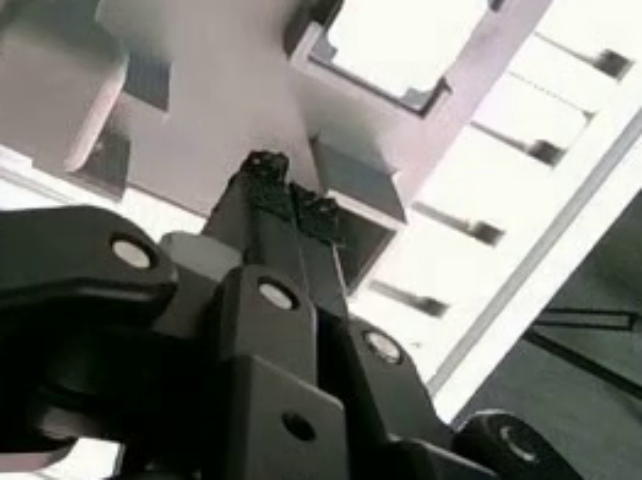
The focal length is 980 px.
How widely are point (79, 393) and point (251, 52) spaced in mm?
256

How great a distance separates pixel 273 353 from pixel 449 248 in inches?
11.99

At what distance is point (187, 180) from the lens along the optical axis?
1.214ft

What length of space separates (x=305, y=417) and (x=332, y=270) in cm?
5.3

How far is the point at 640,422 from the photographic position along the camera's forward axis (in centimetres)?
161.6

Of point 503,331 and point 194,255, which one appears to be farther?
point 503,331

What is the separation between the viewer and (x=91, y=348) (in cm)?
10.5

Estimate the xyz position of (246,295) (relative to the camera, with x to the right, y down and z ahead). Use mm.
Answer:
(-9, 7, 116)

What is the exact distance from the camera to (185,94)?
352mm

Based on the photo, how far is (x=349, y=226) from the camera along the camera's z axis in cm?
37.0

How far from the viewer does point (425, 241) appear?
15.91 inches

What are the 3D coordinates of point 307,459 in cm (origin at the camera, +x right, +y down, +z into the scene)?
(-0.1, 2.0, 8.9)

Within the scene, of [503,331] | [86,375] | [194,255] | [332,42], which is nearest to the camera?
[86,375]

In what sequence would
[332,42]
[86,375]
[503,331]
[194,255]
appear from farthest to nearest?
[503,331] > [332,42] > [194,255] > [86,375]

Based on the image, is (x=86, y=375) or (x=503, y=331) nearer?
(x=86, y=375)

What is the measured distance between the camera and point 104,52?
0.20 metres

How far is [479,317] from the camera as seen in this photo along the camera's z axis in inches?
16.82

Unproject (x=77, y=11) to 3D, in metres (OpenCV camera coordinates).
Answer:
(-0.053, -0.050, 0.210)

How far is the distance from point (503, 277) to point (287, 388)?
1.076ft

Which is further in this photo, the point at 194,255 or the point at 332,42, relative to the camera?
the point at 332,42

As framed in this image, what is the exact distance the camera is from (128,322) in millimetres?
107

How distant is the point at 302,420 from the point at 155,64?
266mm

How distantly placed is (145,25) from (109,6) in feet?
0.05
